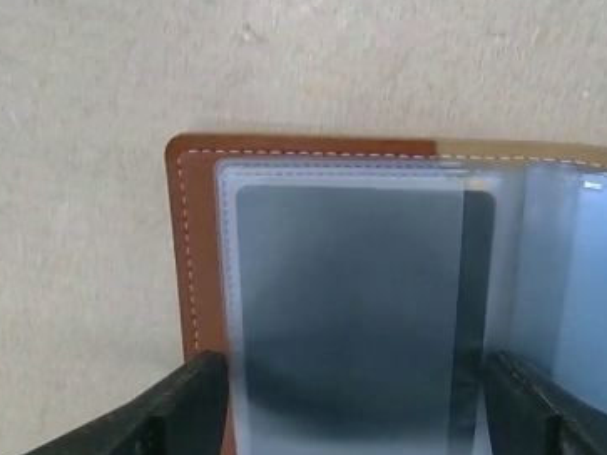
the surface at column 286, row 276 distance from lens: 6.0 inches
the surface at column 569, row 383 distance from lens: 5.6 inches
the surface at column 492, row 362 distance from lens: 5.5 inches
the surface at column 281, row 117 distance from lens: 5.7 inches
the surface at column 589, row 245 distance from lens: 5.3 inches
